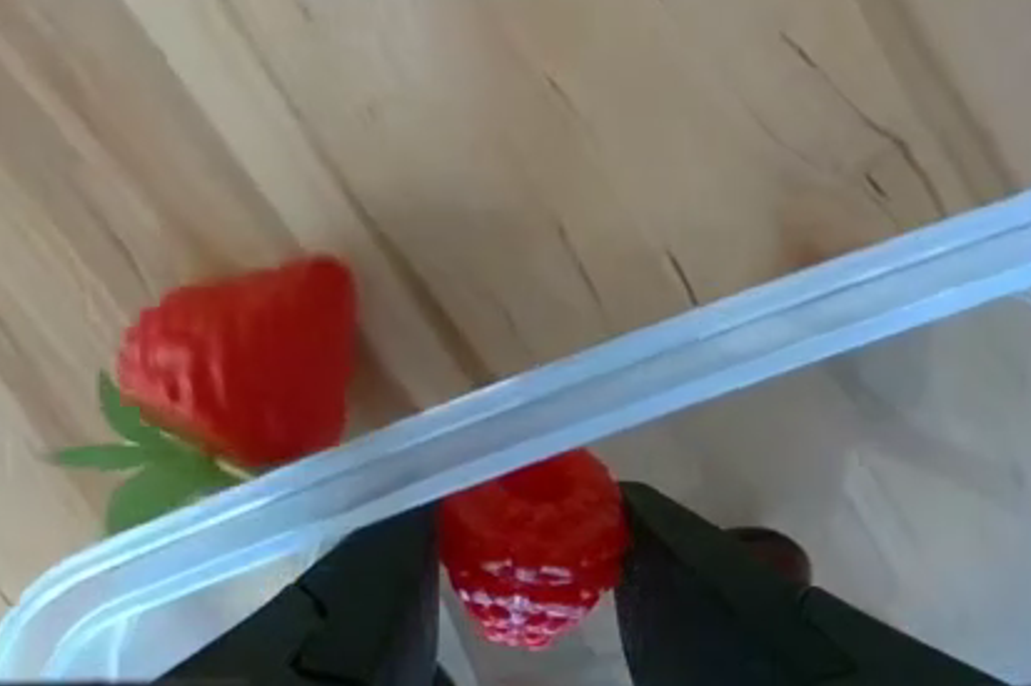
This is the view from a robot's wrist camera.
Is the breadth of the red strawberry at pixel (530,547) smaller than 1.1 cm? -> No.
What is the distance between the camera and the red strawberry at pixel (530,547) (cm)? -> About 9.4 cm.
